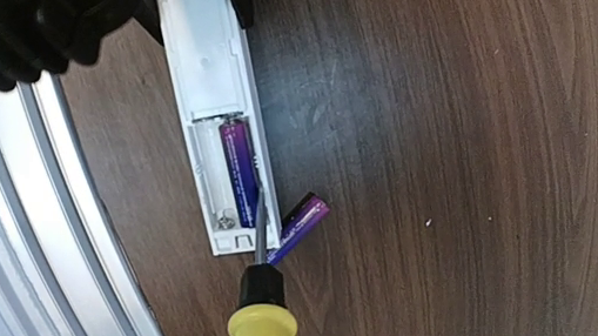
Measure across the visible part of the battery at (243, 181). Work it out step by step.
Physical size ≈ 4.4 cm
Edge pixels: (231, 119), (253, 227)
Size in pixels = sqrt((253 - 231)^2 + (227 - 119)^2) = 110 px
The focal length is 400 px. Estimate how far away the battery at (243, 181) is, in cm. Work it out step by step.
Distance = focal length * physical size / size in pixels = 400 * 4.4 / 110 = 16.0 cm
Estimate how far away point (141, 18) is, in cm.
13.3
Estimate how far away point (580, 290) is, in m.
0.227
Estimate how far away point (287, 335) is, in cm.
9.8
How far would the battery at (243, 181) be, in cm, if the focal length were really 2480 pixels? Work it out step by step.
Distance = focal length * physical size / size in pixels = 2480 * 4.4 / 110 = 99.2 cm
